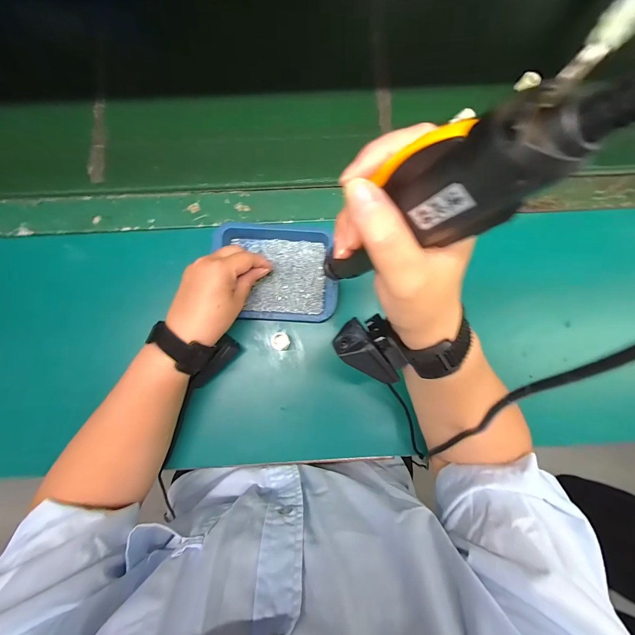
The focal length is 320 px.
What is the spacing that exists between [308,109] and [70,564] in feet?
2.503

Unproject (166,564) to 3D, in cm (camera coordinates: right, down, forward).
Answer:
(-11.9, 19.4, 25.0)

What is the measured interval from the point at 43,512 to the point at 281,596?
0.237 metres

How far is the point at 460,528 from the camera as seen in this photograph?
0.266 metres

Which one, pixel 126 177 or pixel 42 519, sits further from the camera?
pixel 126 177

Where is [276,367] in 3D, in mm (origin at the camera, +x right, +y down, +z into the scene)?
(-52, 63, 404)

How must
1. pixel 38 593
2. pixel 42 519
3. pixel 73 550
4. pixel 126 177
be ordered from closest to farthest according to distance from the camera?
pixel 38 593
pixel 73 550
pixel 42 519
pixel 126 177

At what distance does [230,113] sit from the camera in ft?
1.850

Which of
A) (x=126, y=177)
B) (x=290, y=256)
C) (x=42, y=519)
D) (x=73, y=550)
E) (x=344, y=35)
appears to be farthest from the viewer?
(x=344, y=35)

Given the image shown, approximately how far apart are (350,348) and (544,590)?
19.3 centimetres

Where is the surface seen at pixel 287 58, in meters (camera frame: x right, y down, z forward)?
(-0.057, -0.487, 0.599)

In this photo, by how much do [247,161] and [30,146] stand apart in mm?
854

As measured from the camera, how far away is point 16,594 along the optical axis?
223 mm

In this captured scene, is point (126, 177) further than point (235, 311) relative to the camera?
Yes

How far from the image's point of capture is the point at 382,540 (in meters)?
0.259

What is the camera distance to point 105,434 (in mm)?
315

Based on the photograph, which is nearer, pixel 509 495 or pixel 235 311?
pixel 509 495

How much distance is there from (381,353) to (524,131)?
173mm

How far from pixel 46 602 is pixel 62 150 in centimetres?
131.3

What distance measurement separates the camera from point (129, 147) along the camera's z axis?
0.461 metres

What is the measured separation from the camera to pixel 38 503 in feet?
0.989

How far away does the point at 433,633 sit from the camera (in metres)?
0.197

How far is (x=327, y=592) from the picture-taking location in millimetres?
222
